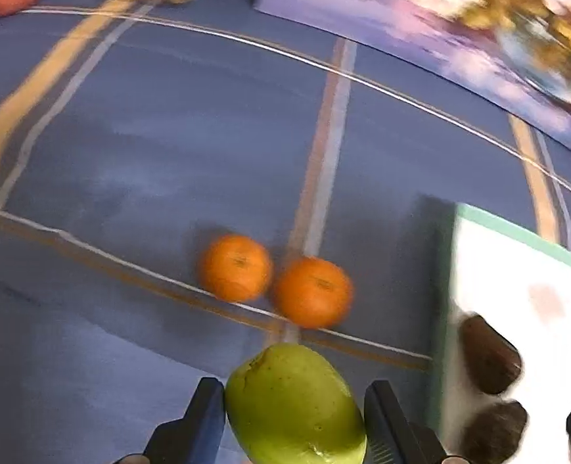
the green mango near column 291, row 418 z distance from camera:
0.096m.
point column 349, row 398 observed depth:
0.107m.
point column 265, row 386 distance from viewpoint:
0.102m.
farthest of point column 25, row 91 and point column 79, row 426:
Point column 25, row 91.
